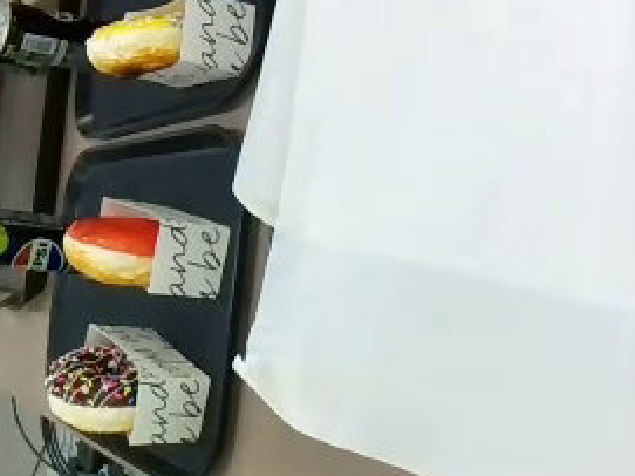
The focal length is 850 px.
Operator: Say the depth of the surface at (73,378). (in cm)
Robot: Maybe 58.4 centimetres.
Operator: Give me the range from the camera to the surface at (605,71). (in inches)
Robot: Roughly 13.8 inches.
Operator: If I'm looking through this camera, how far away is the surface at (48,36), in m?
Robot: 0.842 metres, roughly.
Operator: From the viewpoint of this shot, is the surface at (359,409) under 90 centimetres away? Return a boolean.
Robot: True
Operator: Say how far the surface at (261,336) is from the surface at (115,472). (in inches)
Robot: I get 23.8 inches.
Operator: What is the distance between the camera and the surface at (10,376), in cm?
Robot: Roughly 94.3 centimetres from the viewpoint.
